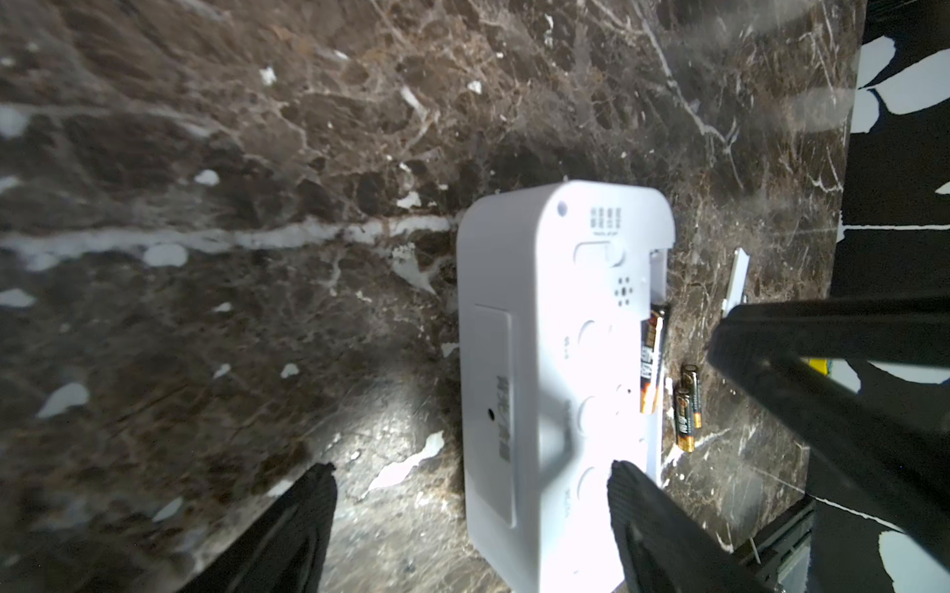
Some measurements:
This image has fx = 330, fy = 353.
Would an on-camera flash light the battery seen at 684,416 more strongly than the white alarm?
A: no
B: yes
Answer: A: no
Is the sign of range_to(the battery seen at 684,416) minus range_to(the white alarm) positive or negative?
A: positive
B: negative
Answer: A: positive
